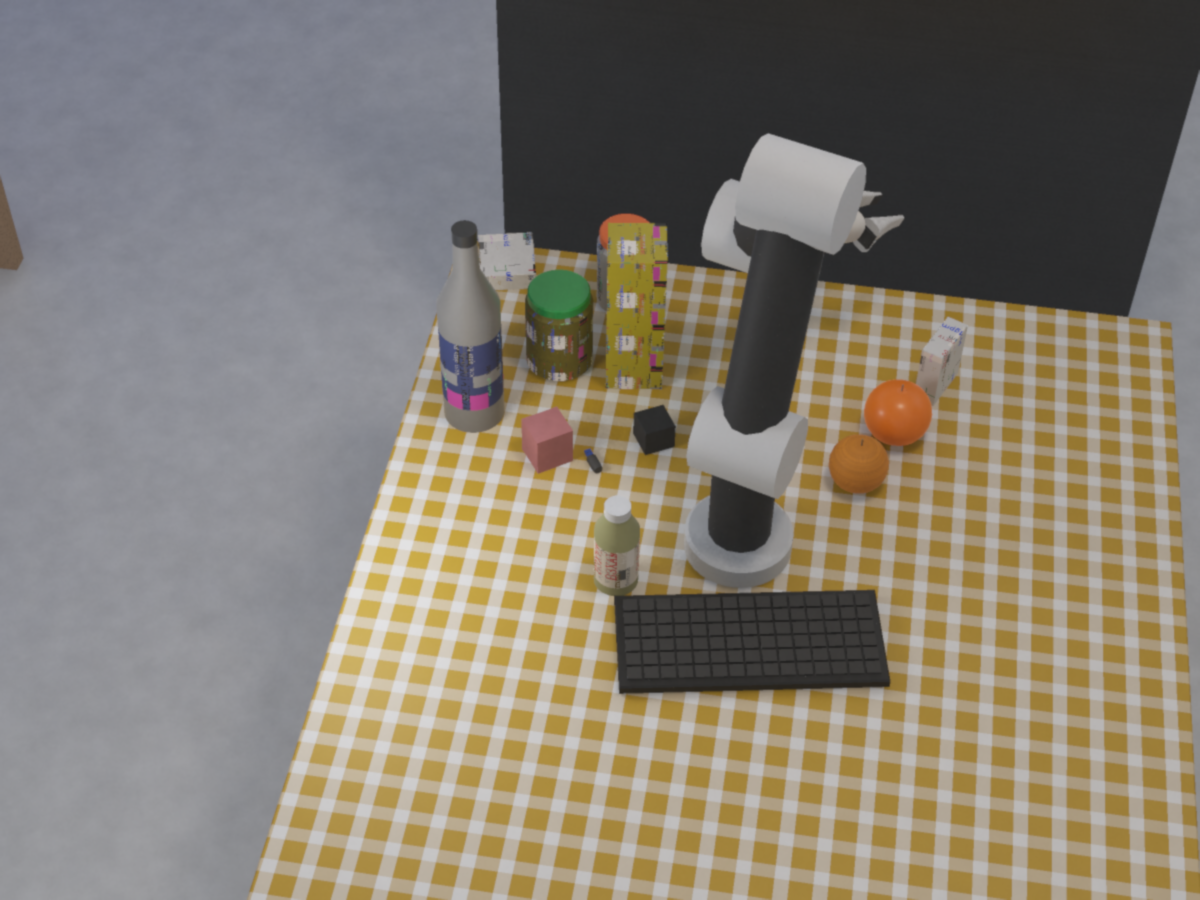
Operator: How far from the camera would you say the block located at (654,429) is in metres? Just the number.
Robot: 2.35
Operator: What's the distance between the spot at pixel (470,203) and the plug located at (593,461) in metres? Just the number.
Robot: 1.45
Operator: Distance of the spot at pixel (800,598) relative to the block located at (654,429) in metres? Just the number.
Robot: 0.29
Operator: What is the distance between the box located at (636,305) and the spot at pixel (765,489), measured point to point in metres? Just the number.
Robot: 0.35
Operator: Please compute the straight-line distance between the spot at pixel (543,245) and the spot at pixel (697,874). [metres] Just the number.
Robot: 1.34
Operator: Compared with the spot at pixel (543,245), is the plug located at (593,461) farther from the camera? Write 1 for yes and 0 for no.
Robot: 0
Operator: Now find how far the spot at pixel (870,651) is from the spot at pixel (514,628). [metres] Just the number.
Robot: 0.40
Operator: The spot at pixel (470,203) or the spot at pixel (765,489), farther from camera?
Robot: spot at pixel (470,203)
